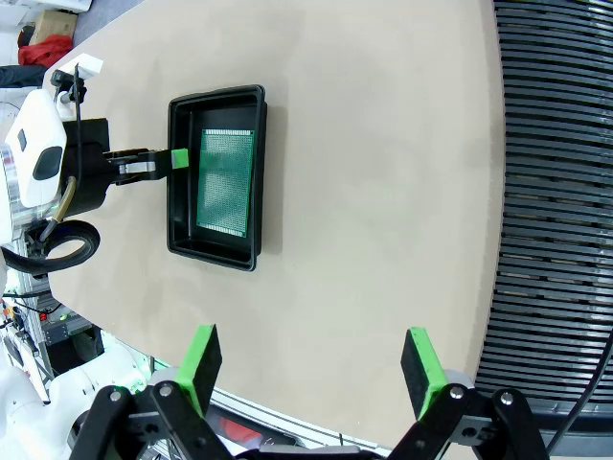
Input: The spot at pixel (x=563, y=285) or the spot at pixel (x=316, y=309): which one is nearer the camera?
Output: The spot at pixel (x=563, y=285)
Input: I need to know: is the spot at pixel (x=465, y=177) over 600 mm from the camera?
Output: Nope
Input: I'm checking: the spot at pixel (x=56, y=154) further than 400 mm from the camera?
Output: Nope
